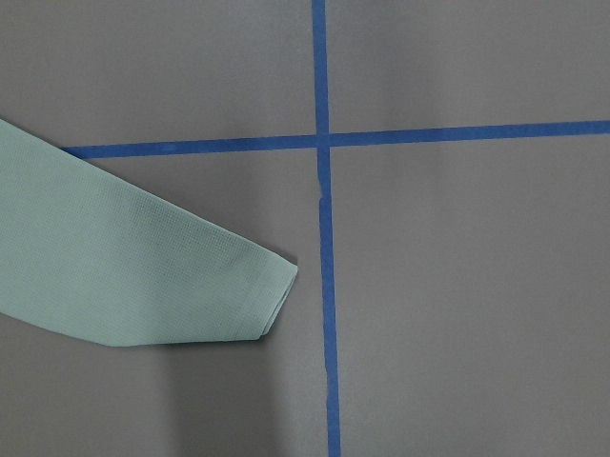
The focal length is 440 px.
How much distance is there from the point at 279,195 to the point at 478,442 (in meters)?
0.253

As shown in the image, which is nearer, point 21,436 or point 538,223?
point 538,223

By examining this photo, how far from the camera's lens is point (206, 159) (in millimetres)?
347

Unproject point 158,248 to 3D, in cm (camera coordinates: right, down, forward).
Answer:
(-11.8, 1.7, 35.2)

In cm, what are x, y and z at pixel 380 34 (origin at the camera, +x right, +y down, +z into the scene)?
(5.7, -14.8, 33.8)

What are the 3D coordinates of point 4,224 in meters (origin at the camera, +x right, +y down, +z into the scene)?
(-0.245, -0.002, 0.356)

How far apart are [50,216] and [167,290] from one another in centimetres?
11.1

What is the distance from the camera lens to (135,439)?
361mm

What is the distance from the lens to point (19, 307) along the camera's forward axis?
358 millimetres

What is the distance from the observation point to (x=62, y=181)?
1.155 feet

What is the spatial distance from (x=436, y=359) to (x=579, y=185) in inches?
6.88

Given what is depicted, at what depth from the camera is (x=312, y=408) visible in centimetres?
35.4

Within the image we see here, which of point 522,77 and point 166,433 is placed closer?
point 522,77

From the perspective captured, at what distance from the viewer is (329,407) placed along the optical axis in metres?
0.353

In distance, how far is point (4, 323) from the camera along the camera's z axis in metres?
0.360

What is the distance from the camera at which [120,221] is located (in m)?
0.352

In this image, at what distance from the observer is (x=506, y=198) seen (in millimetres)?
341

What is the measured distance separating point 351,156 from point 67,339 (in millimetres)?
273

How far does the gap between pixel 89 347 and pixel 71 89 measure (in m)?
0.209

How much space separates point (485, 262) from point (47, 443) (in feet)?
1.268
